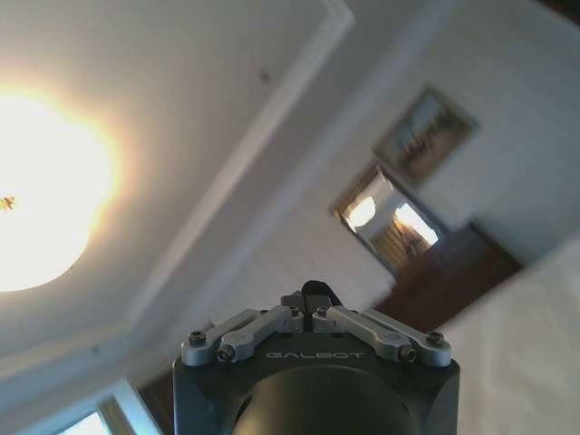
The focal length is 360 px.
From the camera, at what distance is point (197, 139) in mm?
2669

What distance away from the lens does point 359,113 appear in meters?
3.650

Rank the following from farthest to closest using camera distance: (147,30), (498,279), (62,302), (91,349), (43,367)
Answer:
(91,349) → (43,367) → (62,302) → (498,279) → (147,30)

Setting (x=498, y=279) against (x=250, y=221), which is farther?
(x=250, y=221)

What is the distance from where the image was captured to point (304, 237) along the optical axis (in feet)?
13.372

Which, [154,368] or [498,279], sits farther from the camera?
[154,368]

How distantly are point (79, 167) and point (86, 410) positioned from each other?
3622mm

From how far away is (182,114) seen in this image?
2.397 meters

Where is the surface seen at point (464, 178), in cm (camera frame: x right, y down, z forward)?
(163.7, -38.6, 322.7)

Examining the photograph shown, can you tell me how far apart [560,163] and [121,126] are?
3322 millimetres

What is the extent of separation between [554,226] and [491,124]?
0.999 m

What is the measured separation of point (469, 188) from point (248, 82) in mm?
2168

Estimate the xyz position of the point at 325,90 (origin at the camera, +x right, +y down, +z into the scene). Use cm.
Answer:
(36.0, -116.7, 315.1)

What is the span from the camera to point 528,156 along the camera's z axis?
297.3cm

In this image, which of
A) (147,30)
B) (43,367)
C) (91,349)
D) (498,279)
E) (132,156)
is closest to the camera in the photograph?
(147,30)

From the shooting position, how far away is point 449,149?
3.271m

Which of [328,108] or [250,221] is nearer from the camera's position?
[328,108]

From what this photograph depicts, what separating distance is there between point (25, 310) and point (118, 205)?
1180 mm

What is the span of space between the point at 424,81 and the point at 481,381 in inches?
122.51

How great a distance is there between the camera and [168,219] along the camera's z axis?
10.474 feet

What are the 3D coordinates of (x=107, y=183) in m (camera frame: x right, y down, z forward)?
(-1.205, -0.256, 2.395)

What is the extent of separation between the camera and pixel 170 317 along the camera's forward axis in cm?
469.8

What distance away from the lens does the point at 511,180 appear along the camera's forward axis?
120.00 inches
